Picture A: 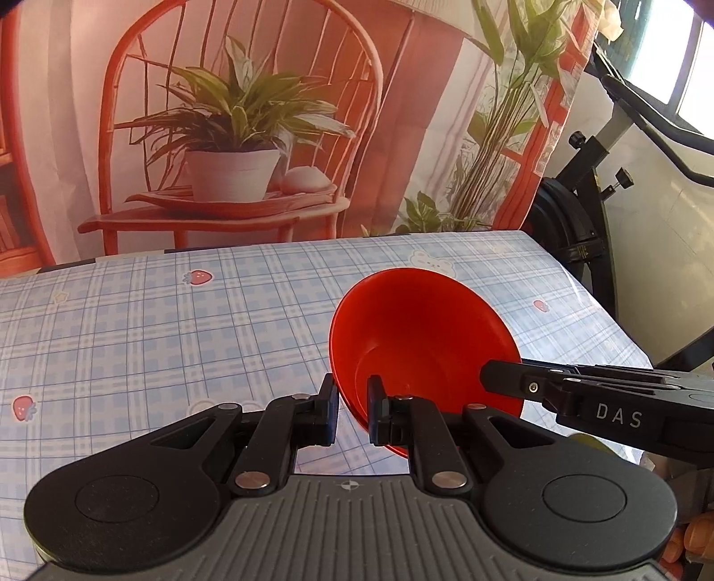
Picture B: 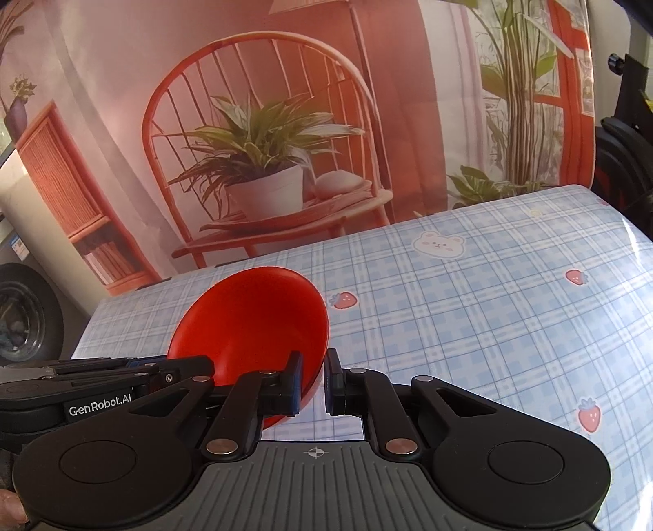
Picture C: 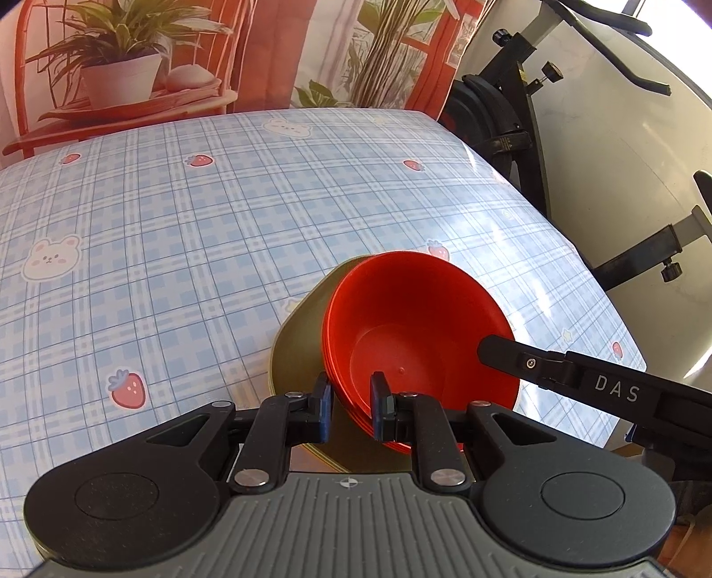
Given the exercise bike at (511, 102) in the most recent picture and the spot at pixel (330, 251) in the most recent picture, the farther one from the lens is the exercise bike at (511, 102) in the most recent picture.
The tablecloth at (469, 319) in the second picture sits 274 mm from the camera.
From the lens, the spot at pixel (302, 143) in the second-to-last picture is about 479 mm away.
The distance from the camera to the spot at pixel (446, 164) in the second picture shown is 515 mm.
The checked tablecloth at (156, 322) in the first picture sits 249 mm from the camera.
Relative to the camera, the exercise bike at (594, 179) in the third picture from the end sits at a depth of 620 mm.
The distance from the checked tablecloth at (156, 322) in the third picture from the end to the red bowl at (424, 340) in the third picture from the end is 214 mm.
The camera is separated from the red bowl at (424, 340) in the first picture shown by 206 mm.
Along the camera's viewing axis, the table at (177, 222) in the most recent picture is 239 mm out.
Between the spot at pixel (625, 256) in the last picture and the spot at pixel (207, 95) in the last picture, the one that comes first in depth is the spot at pixel (207, 95) in the last picture.
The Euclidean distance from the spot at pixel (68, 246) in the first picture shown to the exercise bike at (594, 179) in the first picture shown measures 1047 mm.
